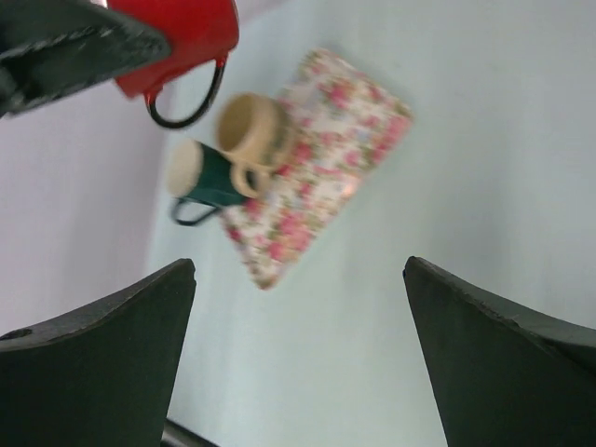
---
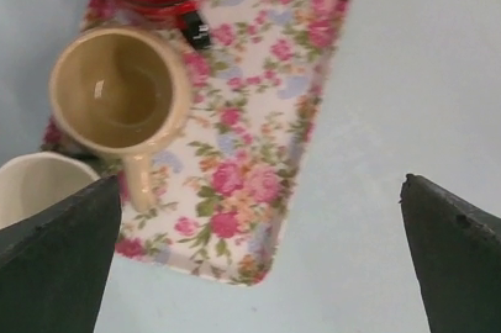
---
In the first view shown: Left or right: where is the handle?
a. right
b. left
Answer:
b
